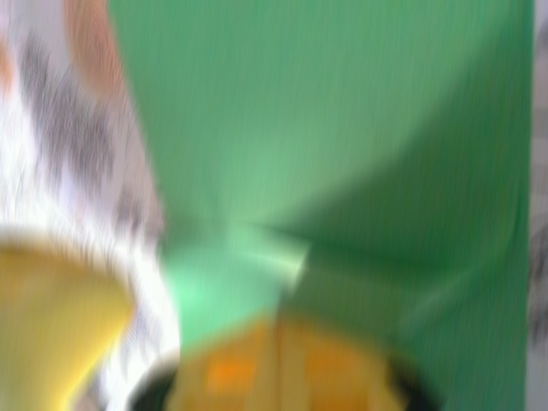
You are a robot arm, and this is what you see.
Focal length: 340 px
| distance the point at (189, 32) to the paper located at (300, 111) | 0.037 meters |
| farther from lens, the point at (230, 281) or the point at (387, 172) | The point at (230, 281) |
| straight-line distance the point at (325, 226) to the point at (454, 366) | 0.037 meters |
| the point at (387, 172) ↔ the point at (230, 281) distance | 0.060 meters |
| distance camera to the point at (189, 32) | 0.081 meters |
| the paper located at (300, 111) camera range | 0.068 meters |
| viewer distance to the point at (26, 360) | 0.069 meters |
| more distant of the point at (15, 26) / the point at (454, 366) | The point at (15, 26) |
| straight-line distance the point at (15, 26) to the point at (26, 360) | 0.148 meters |
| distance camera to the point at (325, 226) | 0.073 meters |
